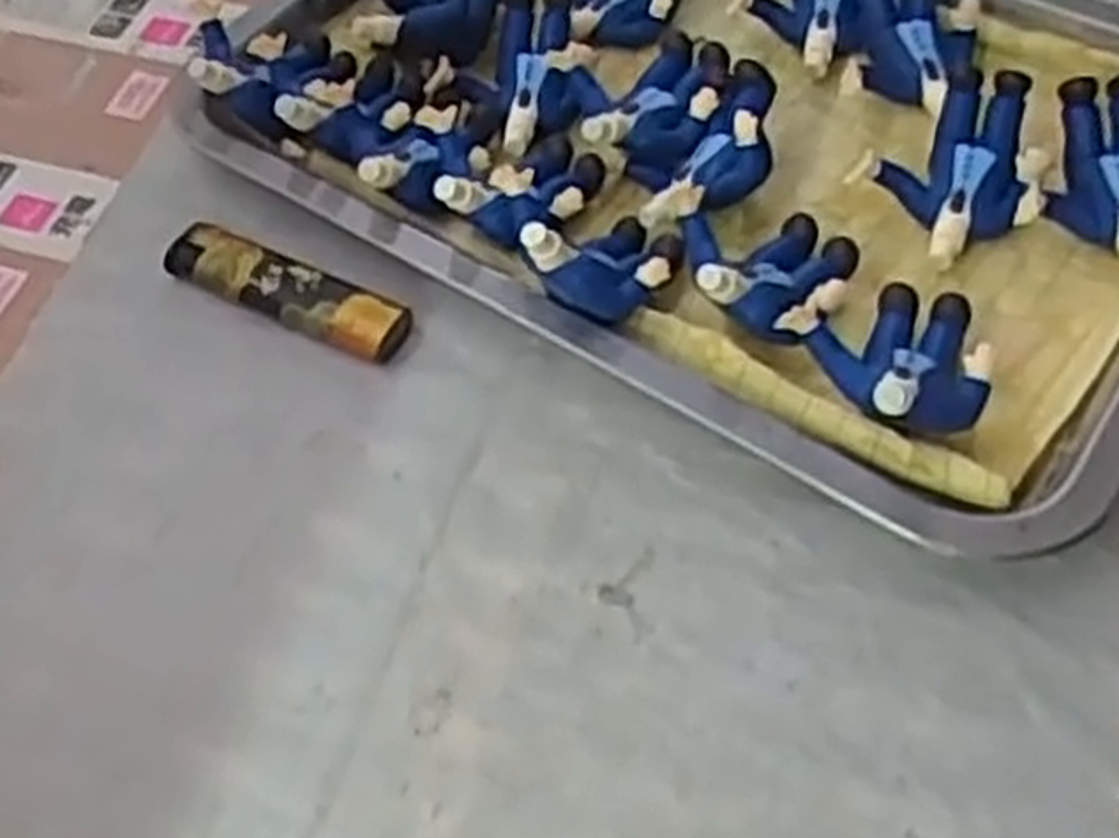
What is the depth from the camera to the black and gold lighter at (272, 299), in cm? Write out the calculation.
Edges: (171, 242), (405, 344)
Real span across the view: about 7.8 cm
Span in the image = sqrt((405 - 171)^2 + (344 - 242)^2) = 255 px
Focal length: about 1390 px
Distance from the camera = focal length * real span / span in the image = 1390 * 7.8 / 255 = 42.5 cm
